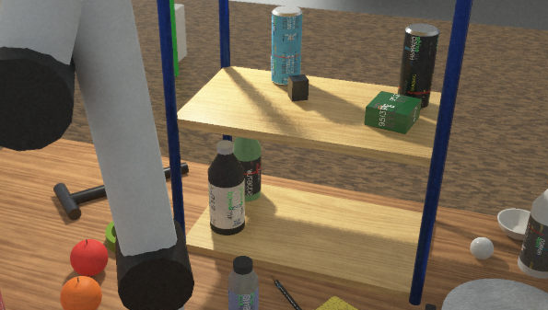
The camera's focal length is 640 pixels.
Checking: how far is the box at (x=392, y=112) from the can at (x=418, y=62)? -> 10.2 centimetres
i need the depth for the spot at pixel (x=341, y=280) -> 110.2 centimetres
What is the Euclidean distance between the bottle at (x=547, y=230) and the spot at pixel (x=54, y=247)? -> 86.7 centimetres
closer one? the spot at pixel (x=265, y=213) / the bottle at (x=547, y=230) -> the bottle at (x=547, y=230)
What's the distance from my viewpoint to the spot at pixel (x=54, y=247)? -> 118.1 centimetres
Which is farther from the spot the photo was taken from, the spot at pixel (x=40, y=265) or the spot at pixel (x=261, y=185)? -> the spot at pixel (x=261, y=185)
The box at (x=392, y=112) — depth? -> 100.1 centimetres
